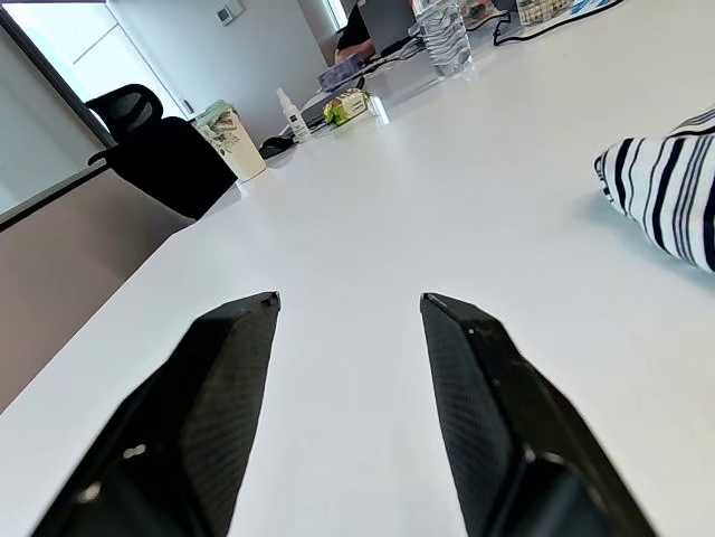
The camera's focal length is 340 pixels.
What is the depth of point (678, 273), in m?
0.140
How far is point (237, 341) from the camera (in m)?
0.071
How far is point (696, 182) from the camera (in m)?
0.130
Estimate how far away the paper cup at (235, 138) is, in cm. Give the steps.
Actual size ≈ 7.9 cm
Endpoints: (218, 154), (245, 130)
Size in the image = √((245 − 218)² + (154 − 130)²) = 36 px
Depth = focal length × actual size / size in the image = 340 × 7.9 / 36 = 74.6 cm
